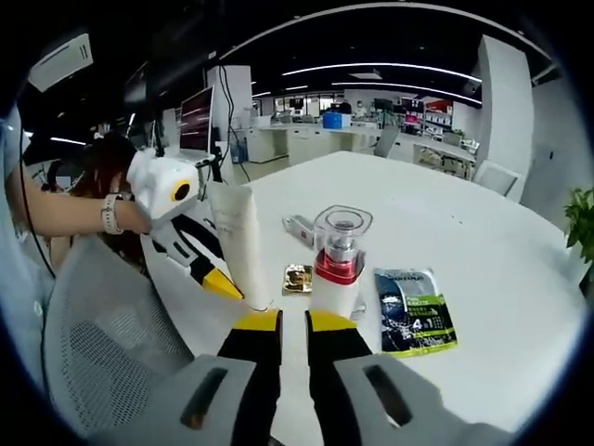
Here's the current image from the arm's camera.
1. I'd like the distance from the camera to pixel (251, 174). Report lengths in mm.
3131 mm
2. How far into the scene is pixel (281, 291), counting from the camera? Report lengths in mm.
280 mm
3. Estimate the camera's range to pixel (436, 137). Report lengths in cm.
339.8 cm
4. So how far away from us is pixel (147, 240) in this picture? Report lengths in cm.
40.9 cm
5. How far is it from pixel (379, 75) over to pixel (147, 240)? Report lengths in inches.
239.1 in
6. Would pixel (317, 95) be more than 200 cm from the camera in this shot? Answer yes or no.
yes
